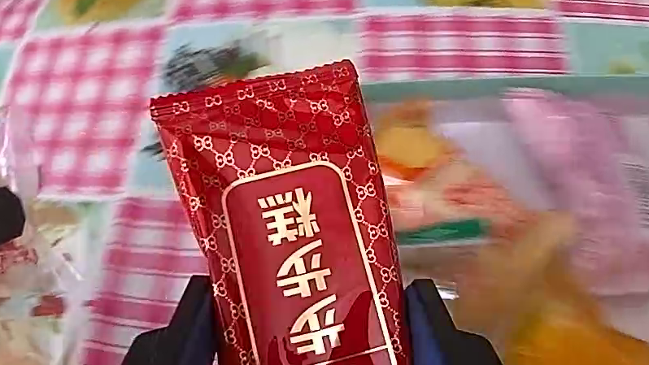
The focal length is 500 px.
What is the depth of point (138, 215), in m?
0.25
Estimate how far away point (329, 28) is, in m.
0.30
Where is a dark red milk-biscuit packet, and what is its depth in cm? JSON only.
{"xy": [272, 162], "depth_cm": 11.8}
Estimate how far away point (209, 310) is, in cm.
11.0
